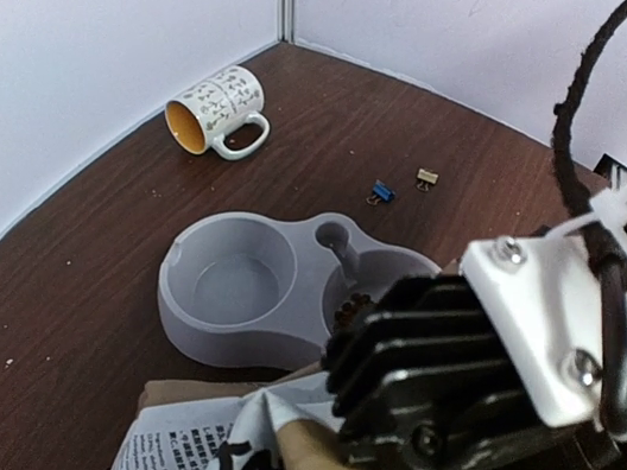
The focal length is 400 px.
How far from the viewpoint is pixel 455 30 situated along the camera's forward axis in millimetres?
629

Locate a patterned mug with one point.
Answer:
(216,108)

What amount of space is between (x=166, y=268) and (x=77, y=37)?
37.4 centimetres

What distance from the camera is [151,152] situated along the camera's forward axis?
1.802 ft

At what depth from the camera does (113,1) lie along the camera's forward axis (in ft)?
1.530

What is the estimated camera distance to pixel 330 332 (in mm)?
333

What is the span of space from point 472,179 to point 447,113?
0.554 feet

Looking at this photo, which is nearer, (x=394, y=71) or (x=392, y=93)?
(x=392, y=93)

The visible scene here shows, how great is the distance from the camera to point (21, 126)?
1.423ft

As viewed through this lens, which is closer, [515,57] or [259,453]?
[259,453]

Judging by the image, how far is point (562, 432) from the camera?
0.052 m

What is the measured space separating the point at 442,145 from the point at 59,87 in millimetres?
566

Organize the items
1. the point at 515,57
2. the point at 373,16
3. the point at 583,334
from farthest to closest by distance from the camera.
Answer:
the point at 373,16
the point at 515,57
the point at 583,334

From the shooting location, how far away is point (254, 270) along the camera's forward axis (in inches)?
16.48

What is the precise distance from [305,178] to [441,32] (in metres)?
0.409

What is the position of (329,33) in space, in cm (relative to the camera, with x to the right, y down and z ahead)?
(3.2, -43.2, 78.6)

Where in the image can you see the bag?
[191,465]

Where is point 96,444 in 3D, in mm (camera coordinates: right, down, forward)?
(-202, 188, 296)

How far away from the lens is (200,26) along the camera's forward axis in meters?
0.629
